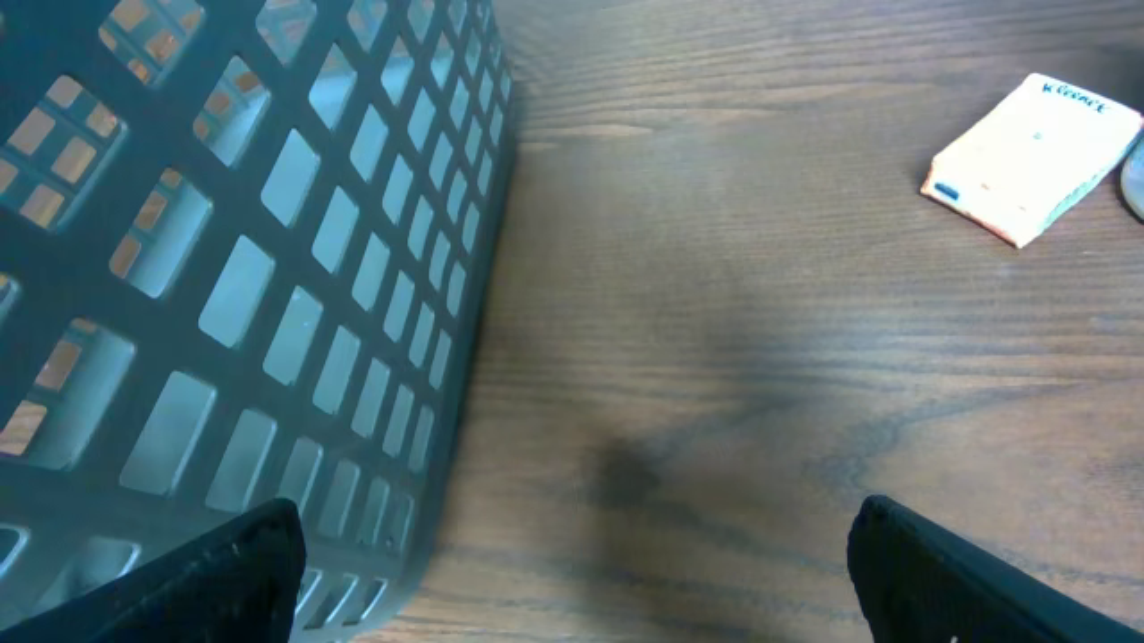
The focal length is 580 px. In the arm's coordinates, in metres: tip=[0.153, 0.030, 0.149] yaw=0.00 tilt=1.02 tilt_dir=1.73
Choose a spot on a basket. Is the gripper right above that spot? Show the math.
Basket: pixel (256, 154)
Where the gripper would land: (669, 610)
Gap right in the picture ≈ -0.073 m
Gap up in the picture ≈ 0.084 m
Picture right, in the arm's axes = (cos(yaw), sin(yaw)) = (cos(0.00), sin(0.00)) = (1.000, 0.000)
Picture up, in the arm's axes = (-sin(yaw), cos(yaw)) = (0.000, 1.000)
Move = gap right · picture right + gap up · picture up = -0.073 · (1.000, 0.000) + 0.084 · (0.000, 1.000) = (-0.073, 0.084) m
New position = tip + move = (0.153, 0.030) + (-0.073, 0.084) = (0.080, 0.114) m
Length of the move = √((-0.073)² + 0.084²) = 0.111 m
Lined up (within 0.02 m)? 0.111 ≥ 0.02, so no
